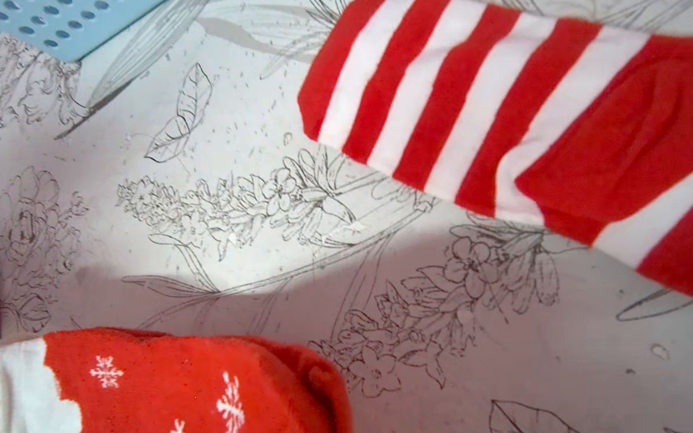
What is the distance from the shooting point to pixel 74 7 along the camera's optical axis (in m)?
0.272

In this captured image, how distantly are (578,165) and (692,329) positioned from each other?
58mm

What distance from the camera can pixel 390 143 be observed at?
17.5cm

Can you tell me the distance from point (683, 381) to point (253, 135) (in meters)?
0.205

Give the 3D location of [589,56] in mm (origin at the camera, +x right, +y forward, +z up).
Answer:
(85, 147, 52)

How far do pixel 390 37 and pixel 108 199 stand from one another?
211mm

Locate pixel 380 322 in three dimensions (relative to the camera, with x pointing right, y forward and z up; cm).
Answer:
(1.4, 16.6, -4.3)

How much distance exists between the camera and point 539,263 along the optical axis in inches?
5.75

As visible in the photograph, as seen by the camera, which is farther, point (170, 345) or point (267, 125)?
point (267, 125)

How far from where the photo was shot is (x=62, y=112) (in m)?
0.318

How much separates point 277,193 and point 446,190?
89 millimetres

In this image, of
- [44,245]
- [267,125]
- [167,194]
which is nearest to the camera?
[267,125]

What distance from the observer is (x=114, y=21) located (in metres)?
0.290

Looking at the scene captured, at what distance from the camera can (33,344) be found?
0.174 m

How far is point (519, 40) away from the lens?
159 millimetres

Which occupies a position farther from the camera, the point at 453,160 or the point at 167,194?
the point at 167,194

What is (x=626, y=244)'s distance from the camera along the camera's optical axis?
0.422ft

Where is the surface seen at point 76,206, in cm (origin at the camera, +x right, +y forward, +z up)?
(-19.8, 28.3, 0.6)

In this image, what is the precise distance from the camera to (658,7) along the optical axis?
149mm

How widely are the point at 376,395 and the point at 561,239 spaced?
91 mm

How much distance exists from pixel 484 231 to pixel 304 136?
0.329 feet

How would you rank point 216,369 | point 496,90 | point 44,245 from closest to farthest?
point 216,369, point 496,90, point 44,245

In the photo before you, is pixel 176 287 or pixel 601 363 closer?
pixel 601 363
